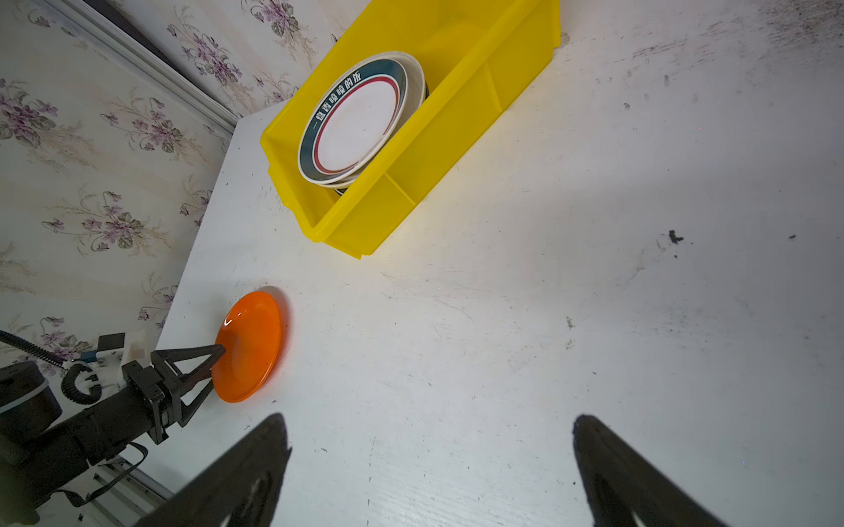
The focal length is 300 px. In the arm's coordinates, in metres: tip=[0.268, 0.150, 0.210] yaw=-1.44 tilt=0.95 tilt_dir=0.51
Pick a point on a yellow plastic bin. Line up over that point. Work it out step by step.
Yellow plastic bin: at (482, 46)
Going straight down, the gripper lands at: (530, 403)
Offset right in the picture ≈ 0.011 m, after correcting for the viewing angle (in raw pixels, the point is left of the landing spot)
Offset up in the picture ≈ 0.300 m
Picture right, in the arm's axes = (cos(yaw), sin(yaw)) = (cos(-1.44), sin(-1.44)) = (0.130, -0.991)
Picture up, in the arm's axes = (-sin(yaw), cos(yaw)) = (0.991, 0.130)
Move = offset right × picture right + offset up × picture up = 0.011 × (0.130, -0.991) + 0.300 × (0.991, 0.130) = (0.299, 0.028) m
New position = tip + move = (0.268, 0.150) + (0.299, 0.028) = (0.567, 0.178) m
Distance to move = √(0.299² + 0.028²) = 0.300 m
Lined up to begin with (within 0.02 m)? 0.300 ≥ 0.02, so no
